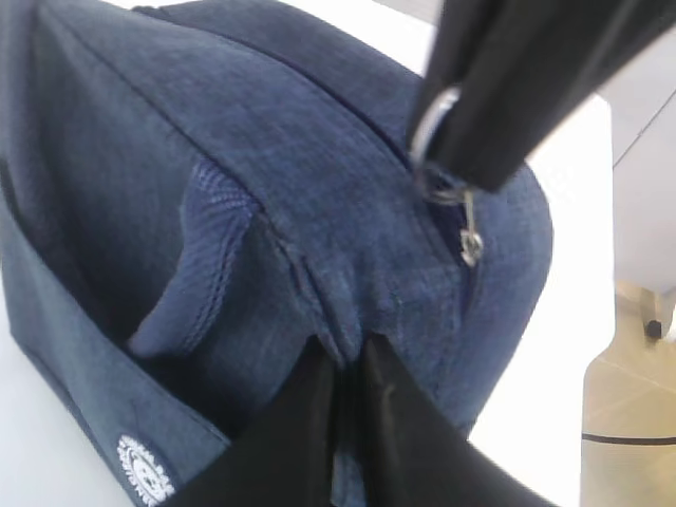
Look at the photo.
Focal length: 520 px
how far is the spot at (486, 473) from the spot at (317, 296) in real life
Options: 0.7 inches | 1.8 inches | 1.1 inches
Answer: 1.8 inches
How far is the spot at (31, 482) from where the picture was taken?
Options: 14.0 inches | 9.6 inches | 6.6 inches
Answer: 9.6 inches
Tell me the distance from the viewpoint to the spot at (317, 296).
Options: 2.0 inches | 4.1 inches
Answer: 4.1 inches
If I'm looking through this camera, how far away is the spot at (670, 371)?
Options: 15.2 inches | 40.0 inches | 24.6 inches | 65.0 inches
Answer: 40.0 inches
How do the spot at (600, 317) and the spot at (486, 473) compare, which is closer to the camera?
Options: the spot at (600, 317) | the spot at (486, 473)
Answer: the spot at (486, 473)
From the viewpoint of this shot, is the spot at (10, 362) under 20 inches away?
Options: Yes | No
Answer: Yes
